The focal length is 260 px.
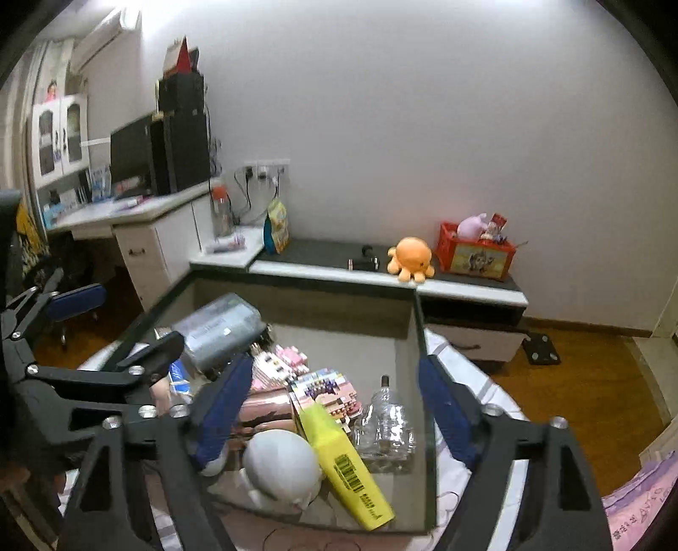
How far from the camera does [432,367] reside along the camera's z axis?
0.322ft

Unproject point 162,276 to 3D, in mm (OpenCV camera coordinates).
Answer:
(-712, -61, 922)

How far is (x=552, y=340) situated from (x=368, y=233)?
1333 millimetres

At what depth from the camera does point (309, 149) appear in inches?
41.80

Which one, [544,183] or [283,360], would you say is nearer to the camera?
[283,360]

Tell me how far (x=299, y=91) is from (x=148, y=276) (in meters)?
1.055

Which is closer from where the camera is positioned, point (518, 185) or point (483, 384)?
point (483, 384)

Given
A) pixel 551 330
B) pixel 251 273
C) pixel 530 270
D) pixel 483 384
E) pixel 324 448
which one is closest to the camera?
pixel 324 448

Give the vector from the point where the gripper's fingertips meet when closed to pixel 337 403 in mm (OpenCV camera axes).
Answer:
(1, 52, 64)

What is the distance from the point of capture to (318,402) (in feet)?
0.621

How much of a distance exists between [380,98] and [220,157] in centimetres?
83.5

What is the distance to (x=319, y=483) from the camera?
4.80 inches

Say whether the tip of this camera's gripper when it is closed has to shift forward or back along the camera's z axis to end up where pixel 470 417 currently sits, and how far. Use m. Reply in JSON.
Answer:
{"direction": "back", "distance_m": 0.061}

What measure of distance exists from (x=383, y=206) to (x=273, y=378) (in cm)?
109.1

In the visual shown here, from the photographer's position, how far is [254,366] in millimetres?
220

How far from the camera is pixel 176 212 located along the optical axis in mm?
911

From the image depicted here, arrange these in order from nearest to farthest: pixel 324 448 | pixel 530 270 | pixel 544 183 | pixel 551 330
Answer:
pixel 324 448 < pixel 544 183 < pixel 530 270 < pixel 551 330

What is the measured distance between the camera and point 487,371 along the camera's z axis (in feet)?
3.494

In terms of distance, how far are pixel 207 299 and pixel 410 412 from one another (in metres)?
0.274

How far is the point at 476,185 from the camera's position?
3.292ft

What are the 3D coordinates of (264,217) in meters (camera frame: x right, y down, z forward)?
(-0.355, -0.377, 1.273)

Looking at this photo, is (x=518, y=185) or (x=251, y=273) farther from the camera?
(x=518, y=185)

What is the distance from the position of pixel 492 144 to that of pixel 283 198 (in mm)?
1037

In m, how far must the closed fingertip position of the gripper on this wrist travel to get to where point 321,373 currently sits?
0.096

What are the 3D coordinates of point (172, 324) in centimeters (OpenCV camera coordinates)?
(-19.0, 4.0, 26.5)

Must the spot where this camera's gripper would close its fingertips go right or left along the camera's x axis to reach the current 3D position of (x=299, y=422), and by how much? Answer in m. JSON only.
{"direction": "left", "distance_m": 0.025}

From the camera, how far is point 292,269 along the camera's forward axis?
3.421 feet
